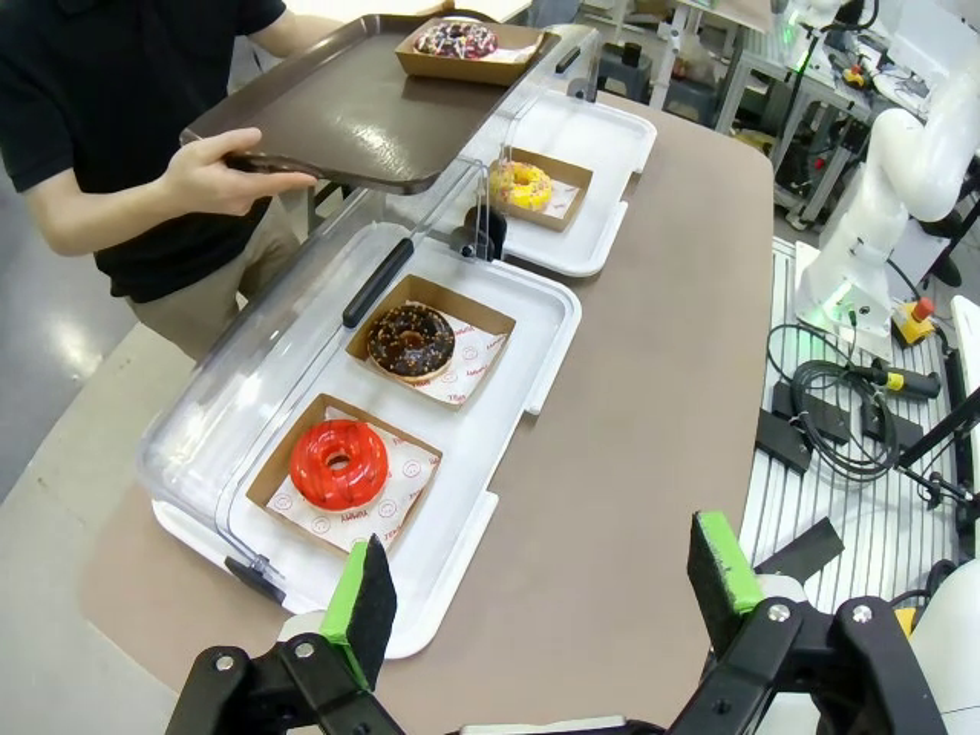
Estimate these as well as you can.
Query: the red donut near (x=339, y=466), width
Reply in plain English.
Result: Best guess: 8.9 centimetres.
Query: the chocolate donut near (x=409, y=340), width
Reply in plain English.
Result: Best guess: 9.5 centimetres.
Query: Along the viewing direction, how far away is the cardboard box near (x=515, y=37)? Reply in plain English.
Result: The cardboard box near (x=515, y=37) sits about 56.8 centimetres away.
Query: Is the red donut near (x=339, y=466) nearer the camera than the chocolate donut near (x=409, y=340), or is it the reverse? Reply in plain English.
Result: Closer: the red donut
